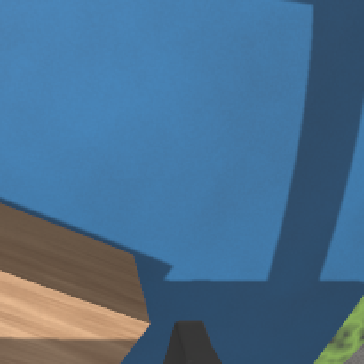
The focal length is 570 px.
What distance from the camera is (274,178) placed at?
0.155 meters

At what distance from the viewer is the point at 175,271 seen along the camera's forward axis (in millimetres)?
162

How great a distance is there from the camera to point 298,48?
5.48 inches

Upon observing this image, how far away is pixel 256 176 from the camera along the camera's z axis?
153 millimetres

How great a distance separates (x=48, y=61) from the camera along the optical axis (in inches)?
4.95

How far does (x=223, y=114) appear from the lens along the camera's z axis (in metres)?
0.142

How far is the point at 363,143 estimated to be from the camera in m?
0.156
